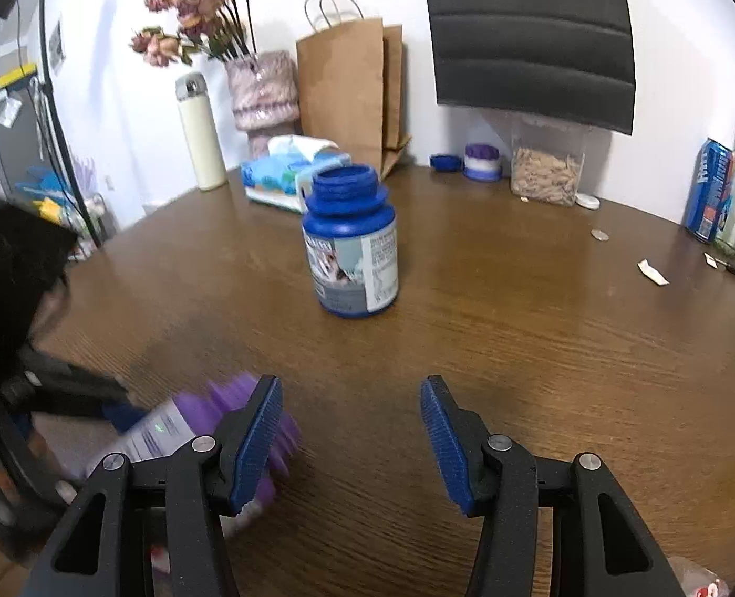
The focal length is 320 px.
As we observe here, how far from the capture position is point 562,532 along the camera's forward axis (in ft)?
0.171

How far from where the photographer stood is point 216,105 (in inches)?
24.92

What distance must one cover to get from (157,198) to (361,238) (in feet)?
3.884

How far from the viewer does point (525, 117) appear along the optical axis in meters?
0.311

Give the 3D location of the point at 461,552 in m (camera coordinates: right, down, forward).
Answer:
(0.043, 0.112, 0.105)

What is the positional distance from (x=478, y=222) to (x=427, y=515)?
0.971ft

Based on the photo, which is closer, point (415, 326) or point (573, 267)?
point (415, 326)

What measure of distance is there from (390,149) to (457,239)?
0.235 meters

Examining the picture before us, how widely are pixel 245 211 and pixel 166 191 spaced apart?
804mm

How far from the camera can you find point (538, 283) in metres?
0.245

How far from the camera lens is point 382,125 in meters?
0.419

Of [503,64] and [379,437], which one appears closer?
[379,437]

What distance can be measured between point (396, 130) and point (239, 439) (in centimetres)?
47.6

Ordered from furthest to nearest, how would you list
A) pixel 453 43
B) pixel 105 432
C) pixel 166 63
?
1. pixel 166 63
2. pixel 453 43
3. pixel 105 432

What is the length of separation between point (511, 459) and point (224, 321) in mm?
230

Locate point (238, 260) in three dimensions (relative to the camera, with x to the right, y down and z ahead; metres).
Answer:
(-0.133, -0.039, 0.312)

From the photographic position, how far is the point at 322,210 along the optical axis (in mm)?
190

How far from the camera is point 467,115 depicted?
43.6cm

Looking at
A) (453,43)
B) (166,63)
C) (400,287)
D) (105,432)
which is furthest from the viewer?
(166,63)

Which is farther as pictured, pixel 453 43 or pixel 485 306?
pixel 453 43

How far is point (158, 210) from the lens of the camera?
0.497 m

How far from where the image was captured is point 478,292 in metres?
0.243

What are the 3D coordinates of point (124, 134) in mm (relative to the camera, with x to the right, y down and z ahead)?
(-942, -646, 872)
